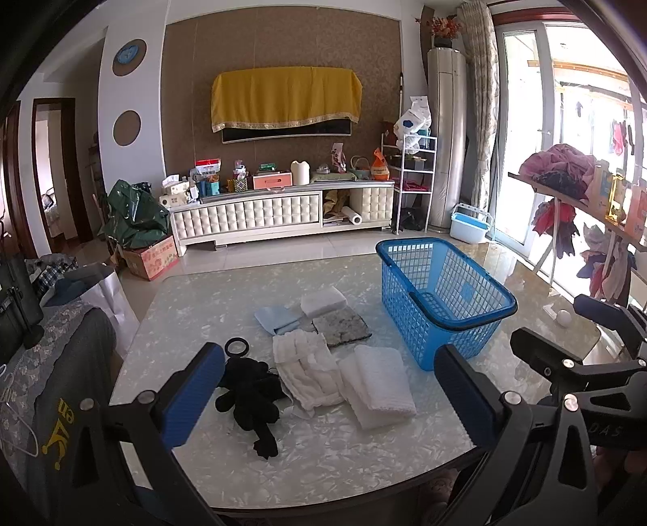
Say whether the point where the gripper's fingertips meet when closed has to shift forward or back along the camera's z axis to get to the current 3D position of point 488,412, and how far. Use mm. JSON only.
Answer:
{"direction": "back", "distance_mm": 73}

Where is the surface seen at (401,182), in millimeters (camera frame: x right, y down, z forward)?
(559, -663, 1724)

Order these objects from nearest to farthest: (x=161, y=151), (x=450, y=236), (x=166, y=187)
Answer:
(x=166, y=187) < (x=161, y=151) < (x=450, y=236)

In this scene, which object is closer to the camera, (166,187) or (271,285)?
(271,285)

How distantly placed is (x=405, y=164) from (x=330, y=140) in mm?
623

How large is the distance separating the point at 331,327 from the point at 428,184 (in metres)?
1.785

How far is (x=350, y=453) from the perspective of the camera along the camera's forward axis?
25.6cm

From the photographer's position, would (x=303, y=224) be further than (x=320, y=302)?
Yes

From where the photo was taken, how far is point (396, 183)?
1.786 m

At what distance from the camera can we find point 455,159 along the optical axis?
169.9 cm

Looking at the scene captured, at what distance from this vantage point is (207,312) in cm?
50.1

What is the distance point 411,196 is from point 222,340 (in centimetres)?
194.0

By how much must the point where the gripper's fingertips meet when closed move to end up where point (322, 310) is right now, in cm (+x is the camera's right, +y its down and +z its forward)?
(-0.9, 4.4, 36.4)

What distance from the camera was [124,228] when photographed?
1265 mm

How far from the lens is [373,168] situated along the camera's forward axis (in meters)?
1.722

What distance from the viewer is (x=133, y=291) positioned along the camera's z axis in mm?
1243

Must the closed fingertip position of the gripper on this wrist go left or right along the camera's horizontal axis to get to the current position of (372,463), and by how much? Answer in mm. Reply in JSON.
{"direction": "right", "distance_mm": 58}

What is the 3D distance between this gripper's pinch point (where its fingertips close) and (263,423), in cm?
23.0

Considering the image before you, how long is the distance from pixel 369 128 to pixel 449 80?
844 mm

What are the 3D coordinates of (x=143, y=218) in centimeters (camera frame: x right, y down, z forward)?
(-122.8, -35.3, 129.9)

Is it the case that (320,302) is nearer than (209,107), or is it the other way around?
(320,302)

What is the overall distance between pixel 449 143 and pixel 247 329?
79.32 inches

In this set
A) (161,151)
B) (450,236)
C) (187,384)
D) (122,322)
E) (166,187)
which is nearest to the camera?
(187,384)

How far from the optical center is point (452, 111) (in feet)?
4.937

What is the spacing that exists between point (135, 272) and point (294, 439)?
1.700 m

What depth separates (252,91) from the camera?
1.414 m

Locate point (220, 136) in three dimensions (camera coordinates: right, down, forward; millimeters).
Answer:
(-821, -1037, 1585)
